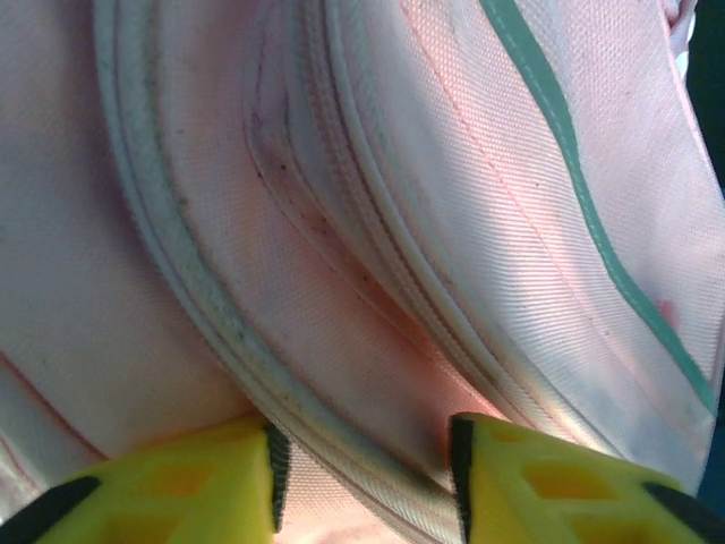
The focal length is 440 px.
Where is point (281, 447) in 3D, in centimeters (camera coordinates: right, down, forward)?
(-1.5, 3.3, 8.3)

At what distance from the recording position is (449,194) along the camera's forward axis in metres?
0.084

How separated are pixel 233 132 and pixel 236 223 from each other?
0.052 ft

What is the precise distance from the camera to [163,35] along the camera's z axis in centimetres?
6.7

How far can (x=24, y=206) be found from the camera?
6.9cm

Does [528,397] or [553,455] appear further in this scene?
[528,397]

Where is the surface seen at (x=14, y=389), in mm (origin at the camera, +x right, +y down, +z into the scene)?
(-60, 20, 75)

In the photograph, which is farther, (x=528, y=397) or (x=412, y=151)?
(x=528, y=397)

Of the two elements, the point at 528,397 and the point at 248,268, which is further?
the point at 528,397

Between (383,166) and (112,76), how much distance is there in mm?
44

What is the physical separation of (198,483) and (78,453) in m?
0.033

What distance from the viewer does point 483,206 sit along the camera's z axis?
90 mm

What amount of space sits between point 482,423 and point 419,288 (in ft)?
0.090

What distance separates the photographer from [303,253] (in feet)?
0.272

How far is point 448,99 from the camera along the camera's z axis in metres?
0.082

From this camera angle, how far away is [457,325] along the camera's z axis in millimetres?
88

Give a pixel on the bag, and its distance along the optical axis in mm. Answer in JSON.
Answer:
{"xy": [374, 283], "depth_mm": 86}

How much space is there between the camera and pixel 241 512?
0.206ft
